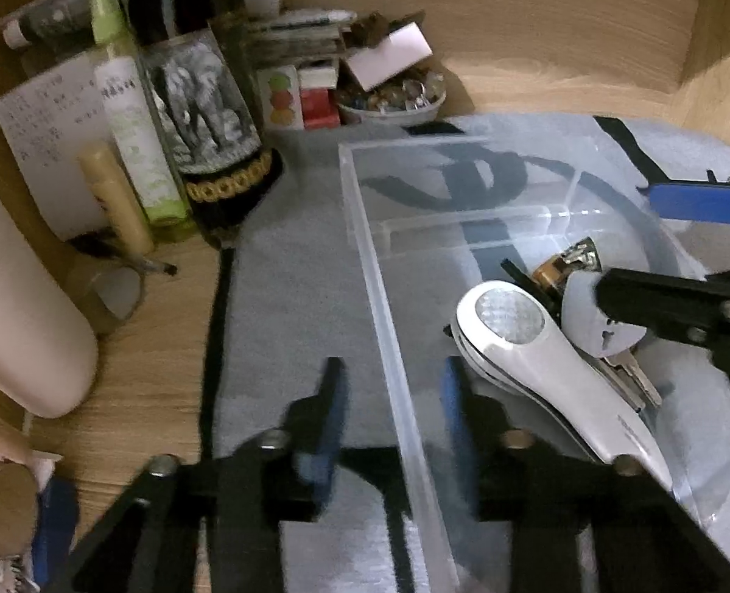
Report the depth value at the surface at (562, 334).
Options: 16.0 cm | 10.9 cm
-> 16.0 cm
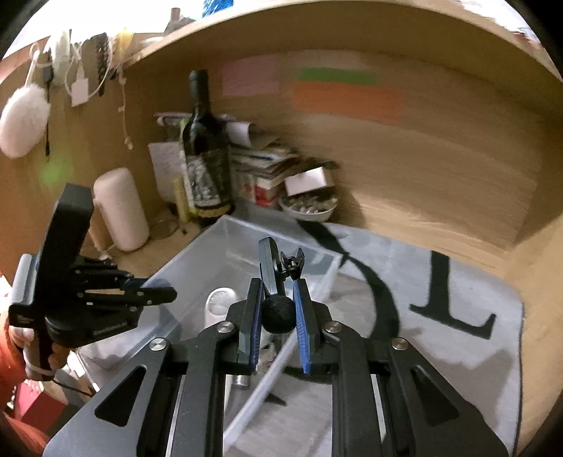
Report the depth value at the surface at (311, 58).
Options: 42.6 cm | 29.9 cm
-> 29.9 cm
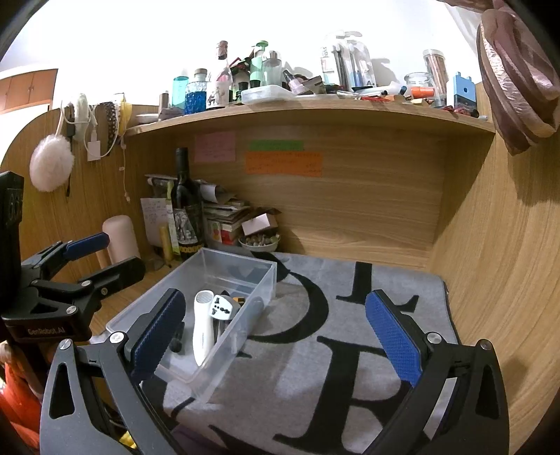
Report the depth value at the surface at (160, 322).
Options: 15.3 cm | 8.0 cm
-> 8.0 cm
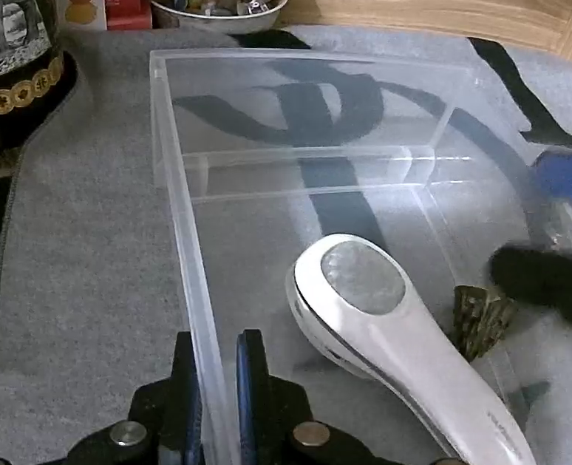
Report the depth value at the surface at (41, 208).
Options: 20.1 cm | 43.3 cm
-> 20.1 cm
